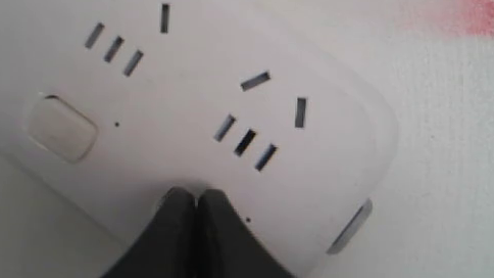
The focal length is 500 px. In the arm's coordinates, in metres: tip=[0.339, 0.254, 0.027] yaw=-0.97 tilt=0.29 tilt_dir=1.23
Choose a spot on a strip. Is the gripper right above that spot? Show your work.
Strip: at (170, 83)
Spot straight below the gripper: (209, 215)
Offset right in the picture ≈ -0.009 m
Offset up in the picture ≈ 0.039 m
Picture right, in the arm's axes = (cos(yaw), sin(yaw)) = (cos(-0.97), sin(-0.97)) = (0.565, -0.825)
Picture up, in the arm's axes = (-sin(yaw), cos(yaw)) = (0.825, 0.565)
Move = offset right · picture right + offset up · picture up = -0.009 · (0.565, -0.825) + 0.039 · (0.825, 0.565) = (0.027, 0.029) m
Goal = tip + move = (0.339, 0.254) + (0.027, 0.029) = (0.366, 0.283) m
Length of the move = √(0.027² + 0.029²) = 0.040 m
Lined up (within 0.02 m)? 0.040 ≥ 0.02, so no
